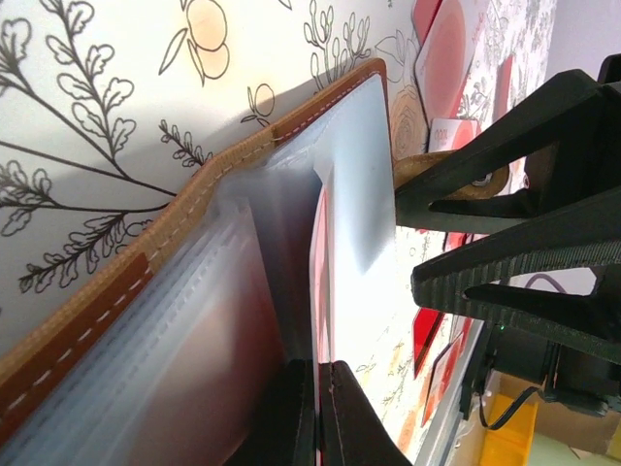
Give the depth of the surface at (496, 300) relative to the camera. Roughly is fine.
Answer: About 5 inches.
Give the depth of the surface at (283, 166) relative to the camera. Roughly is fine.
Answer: About 4 inches.
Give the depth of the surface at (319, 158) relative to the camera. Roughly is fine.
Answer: About 4 inches.
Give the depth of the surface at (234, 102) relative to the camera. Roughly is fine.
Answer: About 3 inches.
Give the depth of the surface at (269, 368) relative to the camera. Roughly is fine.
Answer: About 4 inches.
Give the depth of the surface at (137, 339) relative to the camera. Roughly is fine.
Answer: About 3 inches.
